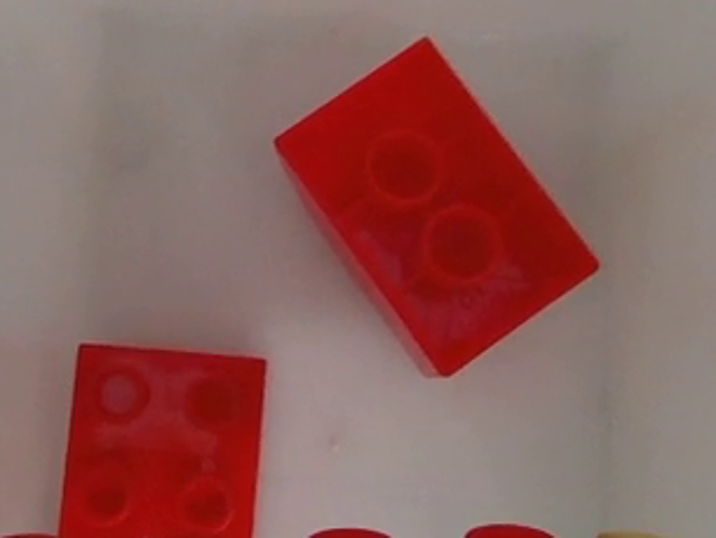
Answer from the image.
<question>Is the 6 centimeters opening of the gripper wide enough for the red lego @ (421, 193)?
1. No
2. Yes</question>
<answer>2</answer>
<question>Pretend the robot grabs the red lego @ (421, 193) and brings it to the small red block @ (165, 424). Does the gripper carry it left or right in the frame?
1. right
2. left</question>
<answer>2</answer>
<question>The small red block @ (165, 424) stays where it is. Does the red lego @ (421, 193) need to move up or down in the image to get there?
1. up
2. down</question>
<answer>2</answer>
